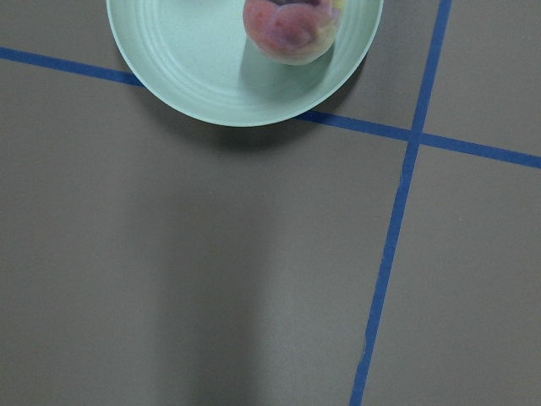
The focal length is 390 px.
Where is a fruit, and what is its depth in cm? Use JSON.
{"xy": [293, 31], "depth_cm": 27.6}
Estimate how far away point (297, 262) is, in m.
0.351
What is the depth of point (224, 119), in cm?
32.2
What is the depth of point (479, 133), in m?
0.341
